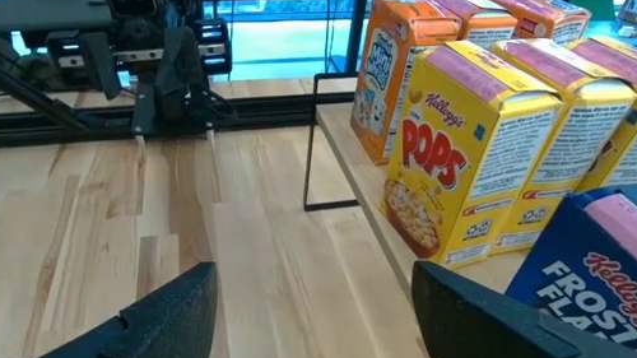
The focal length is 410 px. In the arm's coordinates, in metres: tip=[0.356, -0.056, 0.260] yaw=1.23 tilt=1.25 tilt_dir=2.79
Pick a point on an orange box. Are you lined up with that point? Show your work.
Orange box: pixel (554, 19)
Where the gripper would land if lowered vertically: below the image
Error right in the image ≈ 0.191 m
Error up in the image ≈ 0.250 m
Image right, in the arm's axes = (cos(yaw), sin(yaw)) = (cos(1.23), sin(1.23)) = (0.334, 0.942)
Image up, in the arm's axes = (-sin(yaw), cos(yaw)) = (-0.942, 0.334)
Move = error right · image right + error up · image up = 0.191 · (0.334, 0.942) + 0.250 · (-0.942, 0.334) = (-0.172, 0.263) m
New position = tip + move = (0.356, -0.056) + (-0.172, 0.263) = (0.184, 0.207) m
Length of the move = √((-0.172)² + 0.263²) = 0.314 m
Lined up (within 0.02 m)? 0.314 ≥ 0.02, so no
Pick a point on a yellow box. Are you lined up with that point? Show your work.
Yellow box: pixel (596, 96)
Where the gripper would land if lowered vertically: below the image
Error right in the image ≈ 0.149 m
Error up in the image ≈ 0.123 m
Image right, in the arm's axes = (cos(yaw), sin(yaw)) = (cos(1.23), sin(1.23)) = (0.334, 0.942)
Image up, in the arm's axes = (-sin(yaw), cos(yaw)) = (-0.942, 0.334)
Move = error right · image right + error up · image up = 0.149 · (0.334, 0.942) + 0.123 · (-0.942, 0.334) = (-0.066, 0.181) m
New position = tip + move = (0.356, -0.056) + (-0.066, 0.181) = (0.290, 0.125) m
Length of the move = √((-0.066)² + 0.181²) = 0.193 m
Lined up (within 0.02 m)? 0.193 ≥ 0.02, so no
